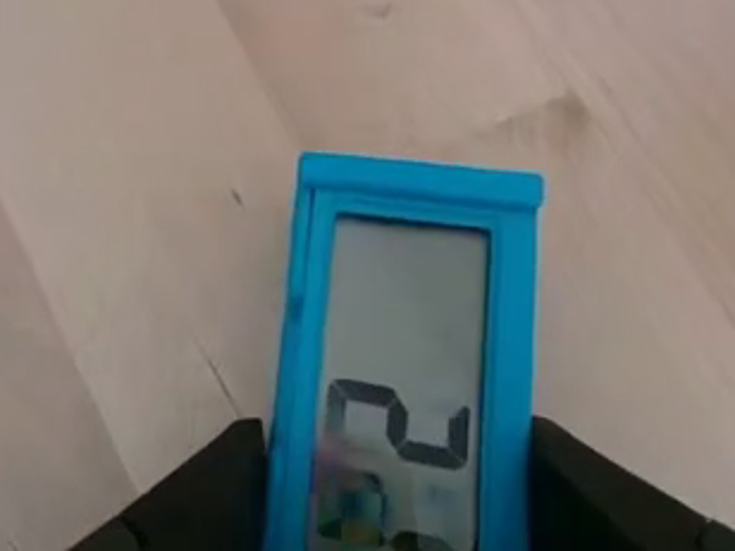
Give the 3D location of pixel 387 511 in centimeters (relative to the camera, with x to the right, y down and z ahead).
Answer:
(0.2, 2.8, 9.1)

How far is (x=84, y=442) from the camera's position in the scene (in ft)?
0.329

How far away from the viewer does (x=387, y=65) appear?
127 mm

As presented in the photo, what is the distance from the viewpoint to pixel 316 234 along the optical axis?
0.100 metres

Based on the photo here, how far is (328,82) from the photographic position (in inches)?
4.89

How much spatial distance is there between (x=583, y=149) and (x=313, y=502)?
7.2 cm

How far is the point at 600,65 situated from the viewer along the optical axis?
0.437 ft

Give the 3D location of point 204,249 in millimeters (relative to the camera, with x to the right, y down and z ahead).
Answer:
(-24, -4, 112)

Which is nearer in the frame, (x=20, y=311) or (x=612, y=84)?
(x=20, y=311)

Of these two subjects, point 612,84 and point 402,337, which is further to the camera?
point 612,84

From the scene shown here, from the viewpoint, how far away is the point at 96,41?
120 mm

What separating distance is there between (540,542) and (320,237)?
4.5 centimetres

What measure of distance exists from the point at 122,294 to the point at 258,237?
0.021 metres

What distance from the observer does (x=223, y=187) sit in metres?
0.116

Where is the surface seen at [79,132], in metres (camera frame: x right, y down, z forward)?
(-0.044, -0.022, 0.115)

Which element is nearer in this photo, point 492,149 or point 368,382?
point 368,382

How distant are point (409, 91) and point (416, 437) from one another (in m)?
0.058

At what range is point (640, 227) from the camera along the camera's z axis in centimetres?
12.4

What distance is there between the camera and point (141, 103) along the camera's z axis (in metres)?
0.118

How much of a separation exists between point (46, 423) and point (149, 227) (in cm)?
3.1
